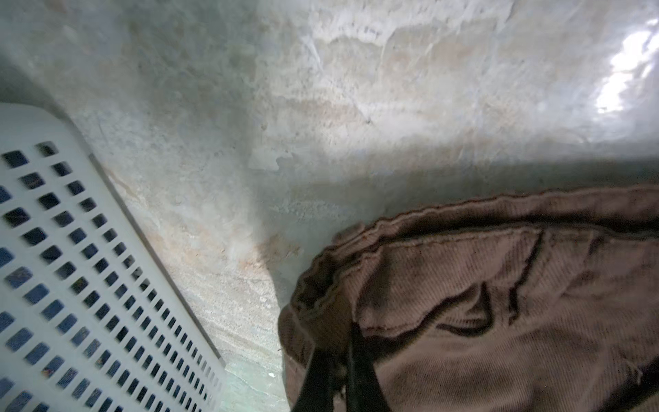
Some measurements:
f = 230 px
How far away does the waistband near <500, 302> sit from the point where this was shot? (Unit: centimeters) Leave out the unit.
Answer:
10.6
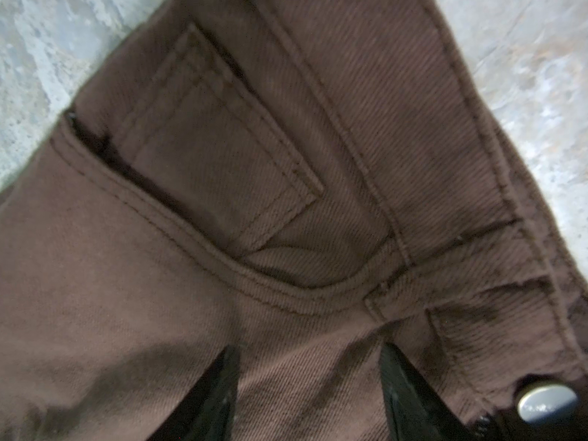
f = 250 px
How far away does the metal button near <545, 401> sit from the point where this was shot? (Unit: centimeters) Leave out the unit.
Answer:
8.0
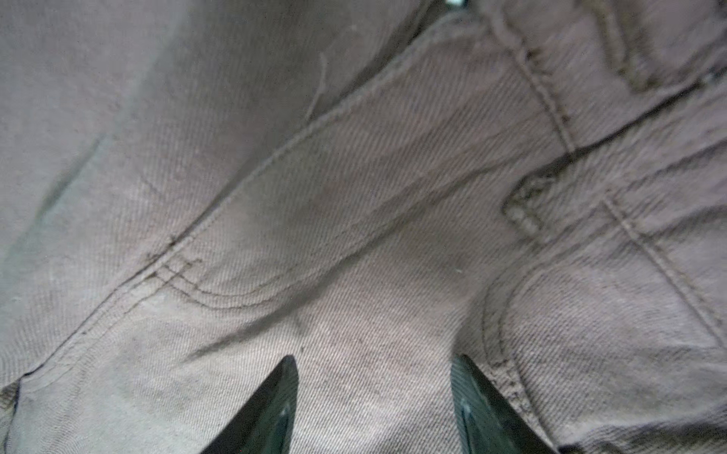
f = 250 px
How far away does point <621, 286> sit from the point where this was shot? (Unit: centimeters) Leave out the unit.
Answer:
8.4
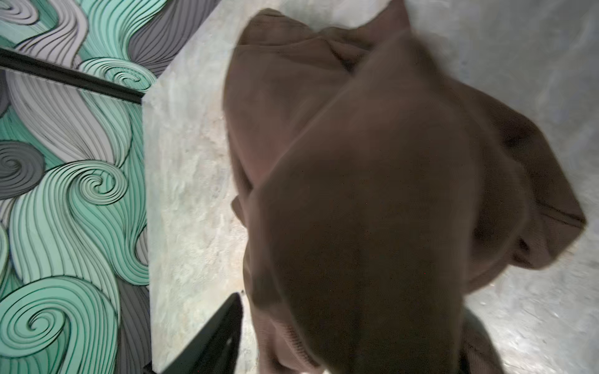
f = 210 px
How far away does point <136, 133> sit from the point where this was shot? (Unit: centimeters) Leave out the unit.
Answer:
65.3
